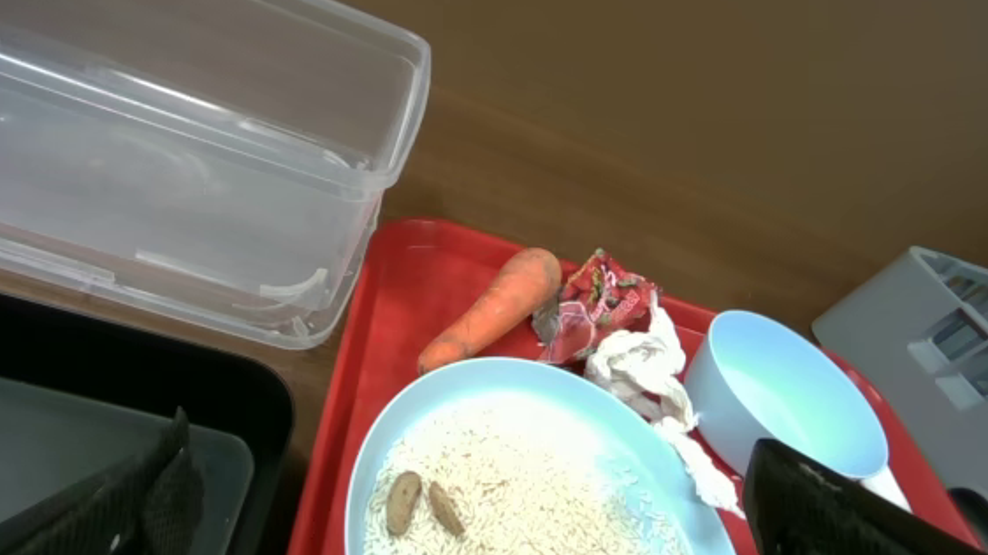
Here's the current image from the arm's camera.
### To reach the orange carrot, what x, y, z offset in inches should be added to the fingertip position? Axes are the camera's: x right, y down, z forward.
(1.4, -1.0, 9.9)

